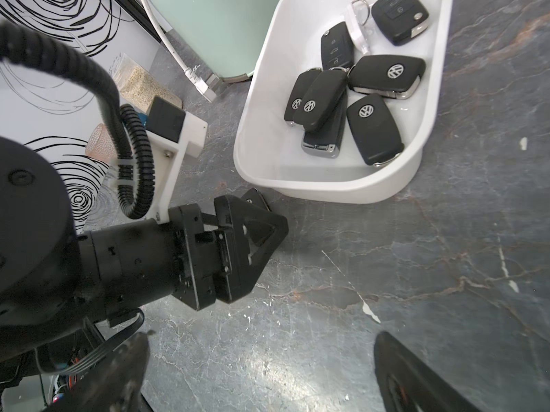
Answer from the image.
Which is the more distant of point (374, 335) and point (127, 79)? point (127, 79)
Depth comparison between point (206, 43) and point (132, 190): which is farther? point (206, 43)
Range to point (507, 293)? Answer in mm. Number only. 148
